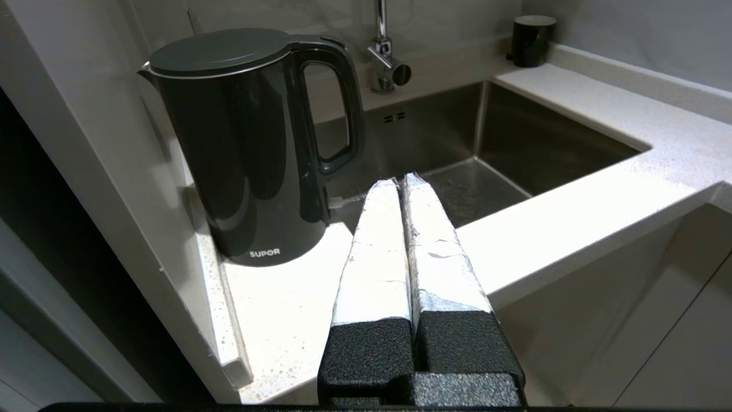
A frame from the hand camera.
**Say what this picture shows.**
A gripper reaches toward a countertop with a dark kettle next to a metal sink and faucet.

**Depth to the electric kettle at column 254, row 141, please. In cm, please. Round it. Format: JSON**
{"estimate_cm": 34}

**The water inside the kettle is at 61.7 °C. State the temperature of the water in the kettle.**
61.7 °C

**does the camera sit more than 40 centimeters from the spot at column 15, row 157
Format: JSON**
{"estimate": false}

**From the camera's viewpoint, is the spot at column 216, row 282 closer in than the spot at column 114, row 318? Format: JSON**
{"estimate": false}

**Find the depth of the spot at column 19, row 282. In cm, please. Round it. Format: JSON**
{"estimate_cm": 14}

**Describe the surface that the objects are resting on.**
They rest on a pale, lightly speckled countertop around a sink.

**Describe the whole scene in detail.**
A dark SUPOR kettle stands on a pale countertop at the left, beside a stainless steel sink with a chrome faucet. A dark cup-like container sits in the far corner behind the sink. In the foreground, two gripper fingers with silvery wrapped tips and black bases point toward the sink.

